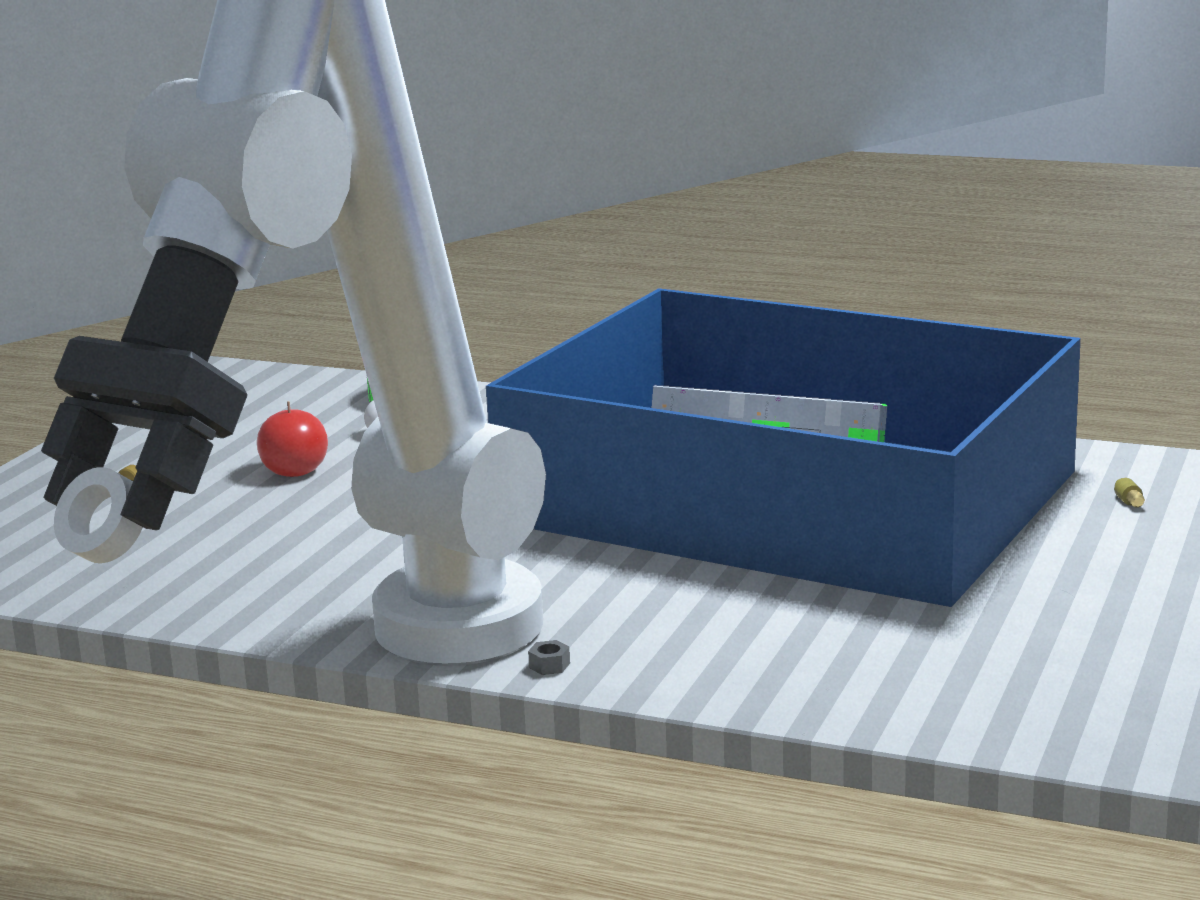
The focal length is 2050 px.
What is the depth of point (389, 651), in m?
1.48
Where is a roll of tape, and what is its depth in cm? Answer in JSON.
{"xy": [81, 510], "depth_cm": 122.3}
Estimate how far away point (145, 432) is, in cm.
195.0
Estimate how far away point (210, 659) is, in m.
1.51
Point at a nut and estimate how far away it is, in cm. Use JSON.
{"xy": [549, 657], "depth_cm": 144.0}
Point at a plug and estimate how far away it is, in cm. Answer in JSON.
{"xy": [1129, 492], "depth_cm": 167.9}
